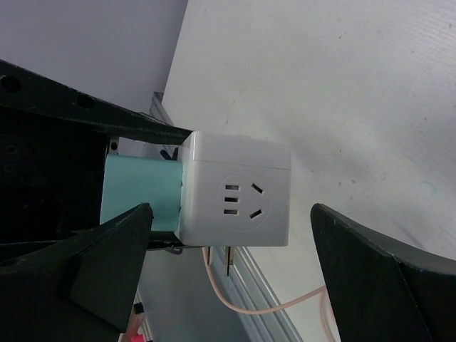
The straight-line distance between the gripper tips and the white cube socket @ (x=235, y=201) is 5 millimeters.
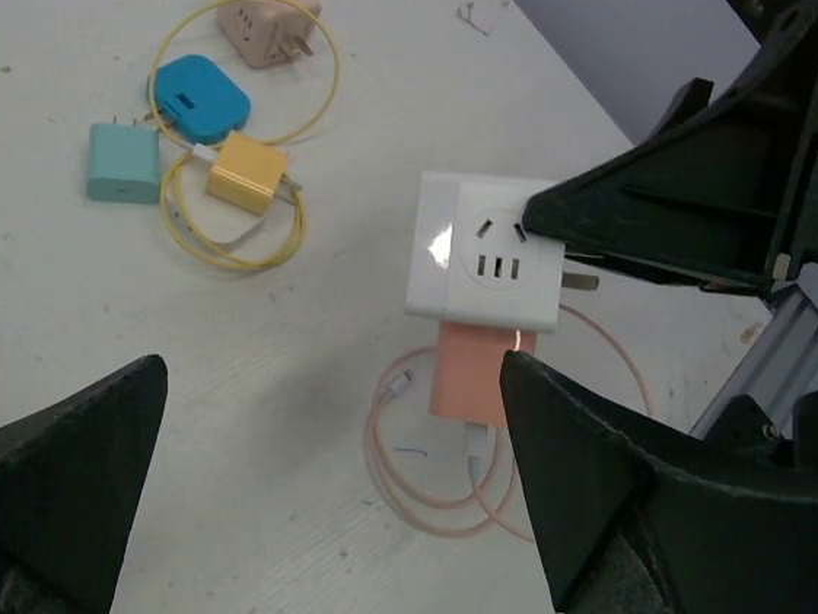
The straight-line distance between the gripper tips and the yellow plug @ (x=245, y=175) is 236 millimeters.
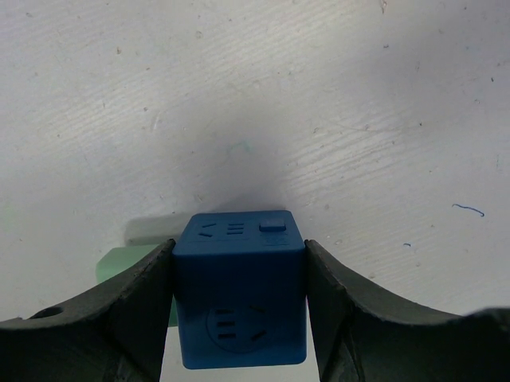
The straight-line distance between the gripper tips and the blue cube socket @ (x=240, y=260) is 23 millimeters.
